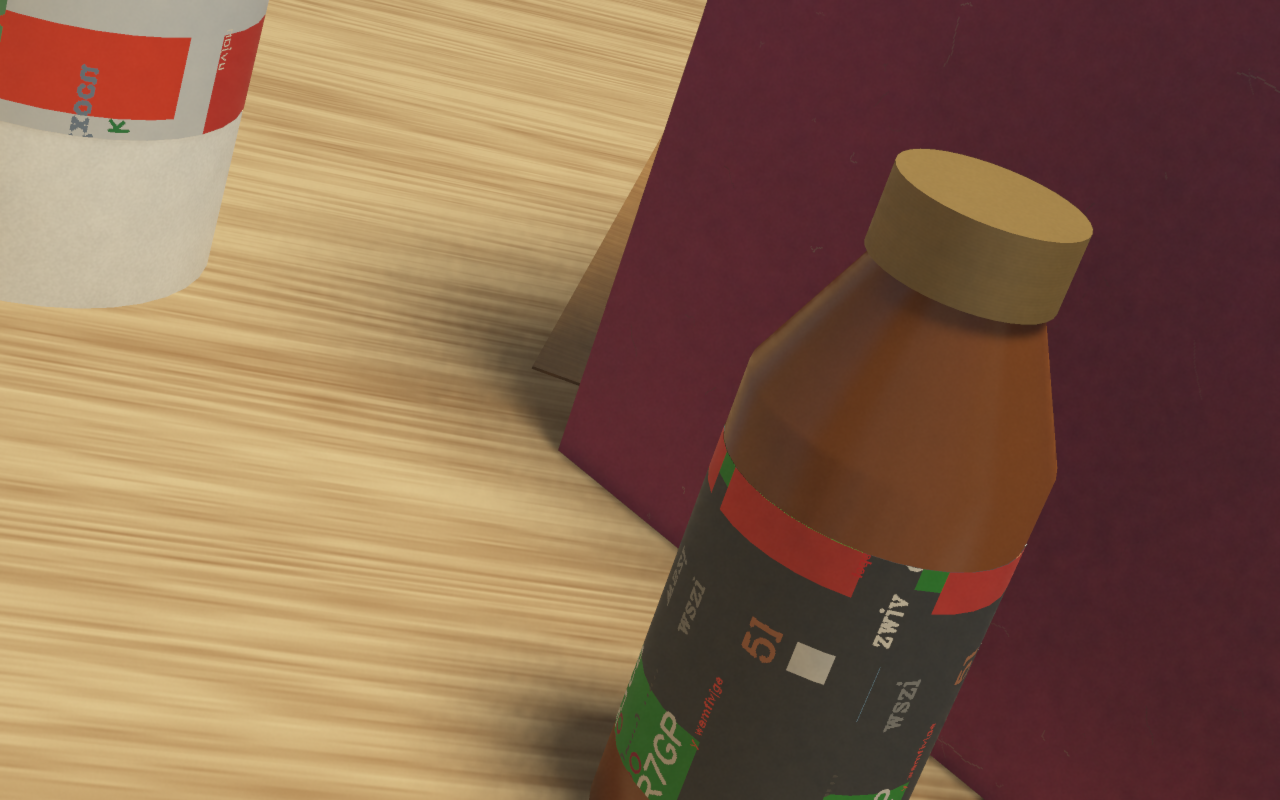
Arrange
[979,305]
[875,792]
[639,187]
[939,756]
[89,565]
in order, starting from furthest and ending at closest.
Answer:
[639,187] → [939,756] → [89,565] → [875,792] → [979,305]

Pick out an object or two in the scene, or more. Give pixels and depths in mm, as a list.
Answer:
- bottle (860, 507): 283 mm

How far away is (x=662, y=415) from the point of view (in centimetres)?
41.7

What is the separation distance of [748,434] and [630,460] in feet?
0.430

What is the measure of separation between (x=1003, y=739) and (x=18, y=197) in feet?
0.741

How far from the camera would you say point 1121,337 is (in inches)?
13.37

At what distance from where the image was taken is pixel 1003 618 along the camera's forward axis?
0.363m

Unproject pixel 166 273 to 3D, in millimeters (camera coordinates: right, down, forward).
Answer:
(-105, -28, 444)

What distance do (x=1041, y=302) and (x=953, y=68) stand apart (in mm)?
88

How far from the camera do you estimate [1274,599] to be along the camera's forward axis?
1.068 ft

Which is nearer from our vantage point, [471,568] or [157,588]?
[157,588]

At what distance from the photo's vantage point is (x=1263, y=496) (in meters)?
0.325

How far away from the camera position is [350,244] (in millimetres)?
504

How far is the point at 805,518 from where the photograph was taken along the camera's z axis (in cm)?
28.8

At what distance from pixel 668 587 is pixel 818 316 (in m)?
0.053

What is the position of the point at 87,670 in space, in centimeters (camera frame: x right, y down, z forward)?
(-9.0, 4.4, 32.5)

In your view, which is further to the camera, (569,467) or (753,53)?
(569,467)

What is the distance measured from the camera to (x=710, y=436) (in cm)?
40.8
